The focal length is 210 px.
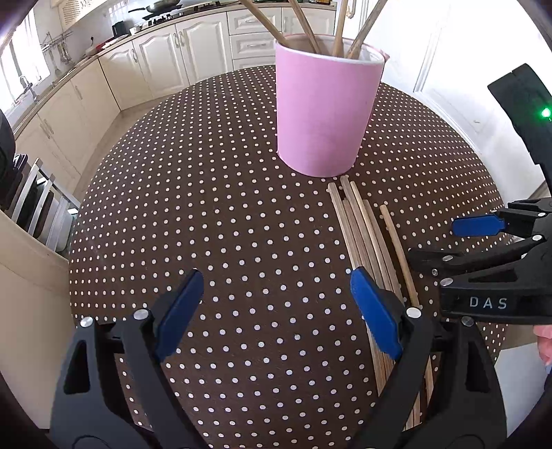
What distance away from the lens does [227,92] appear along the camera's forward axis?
0.330 m

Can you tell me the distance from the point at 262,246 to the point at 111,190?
9.24 inches

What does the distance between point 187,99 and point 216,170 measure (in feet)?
0.657

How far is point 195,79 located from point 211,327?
204.6 centimetres

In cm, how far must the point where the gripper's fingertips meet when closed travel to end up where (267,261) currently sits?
6.2

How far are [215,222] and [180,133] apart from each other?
6.64 inches

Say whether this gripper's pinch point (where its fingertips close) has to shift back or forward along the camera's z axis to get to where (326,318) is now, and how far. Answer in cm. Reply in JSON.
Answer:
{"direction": "forward", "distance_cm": 3.6}

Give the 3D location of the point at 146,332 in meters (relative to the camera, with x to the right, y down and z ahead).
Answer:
(-0.049, 0.042, 0.060)

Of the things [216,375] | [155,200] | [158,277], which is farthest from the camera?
[155,200]

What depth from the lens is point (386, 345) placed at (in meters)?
0.066

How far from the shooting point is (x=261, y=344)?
15.7 centimetres

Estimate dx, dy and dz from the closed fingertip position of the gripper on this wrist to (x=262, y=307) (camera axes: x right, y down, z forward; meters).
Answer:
(-0.013, 0.041, 0.041)

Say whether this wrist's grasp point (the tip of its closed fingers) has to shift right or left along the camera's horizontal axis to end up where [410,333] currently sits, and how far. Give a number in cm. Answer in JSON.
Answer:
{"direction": "right", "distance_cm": 5.0}

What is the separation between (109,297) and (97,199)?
15.0 centimetres

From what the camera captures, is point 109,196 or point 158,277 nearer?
point 158,277

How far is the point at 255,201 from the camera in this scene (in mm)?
222

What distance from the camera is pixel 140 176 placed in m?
0.245

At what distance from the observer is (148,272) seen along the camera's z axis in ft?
0.608

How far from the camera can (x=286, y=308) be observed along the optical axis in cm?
17.1

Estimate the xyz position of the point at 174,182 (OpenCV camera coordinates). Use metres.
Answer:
(-0.127, -0.043, 0.238)

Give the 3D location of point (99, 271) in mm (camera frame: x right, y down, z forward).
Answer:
(-212, 64, 183)

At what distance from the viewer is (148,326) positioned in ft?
0.208

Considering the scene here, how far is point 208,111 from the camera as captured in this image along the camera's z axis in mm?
304

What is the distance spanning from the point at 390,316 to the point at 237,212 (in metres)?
0.175

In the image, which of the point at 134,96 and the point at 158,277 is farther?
the point at 134,96

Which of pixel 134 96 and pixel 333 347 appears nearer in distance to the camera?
pixel 333 347

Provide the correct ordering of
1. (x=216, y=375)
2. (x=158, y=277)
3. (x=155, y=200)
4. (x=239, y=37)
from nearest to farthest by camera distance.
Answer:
(x=216, y=375), (x=158, y=277), (x=155, y=200), (x=239, y=37)
